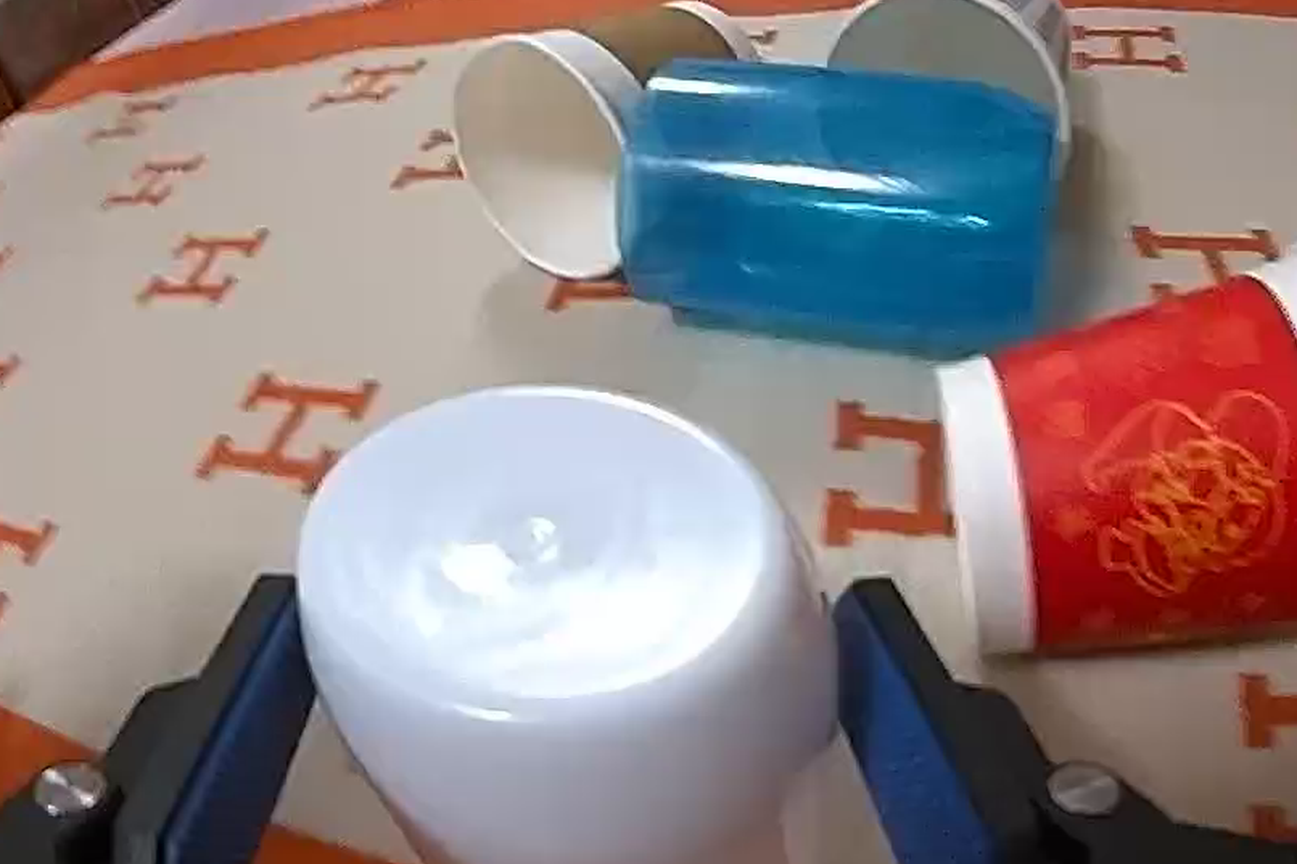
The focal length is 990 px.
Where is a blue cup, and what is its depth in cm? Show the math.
Position in the image: (789, 197)
Edge pixels: (819, 340), (850, 72)
Apparent span = sqrt((850 - 819)**2 + (340 - 72)**2) = 270 px
Actual span ~ 6.6 cm
Distance from the camera = focal length * actual span / apparent span = 990 * 6.6 / 270 = 24.2 cm
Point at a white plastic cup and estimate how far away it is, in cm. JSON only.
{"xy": [565, 625], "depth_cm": 9.2}
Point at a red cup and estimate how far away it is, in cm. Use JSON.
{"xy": [1199, 465], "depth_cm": 12.6}
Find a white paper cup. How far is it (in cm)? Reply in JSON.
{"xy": [547, 102], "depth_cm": 27.5}
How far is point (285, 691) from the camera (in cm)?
9.9
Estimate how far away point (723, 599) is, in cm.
9.1
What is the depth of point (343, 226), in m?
0.354
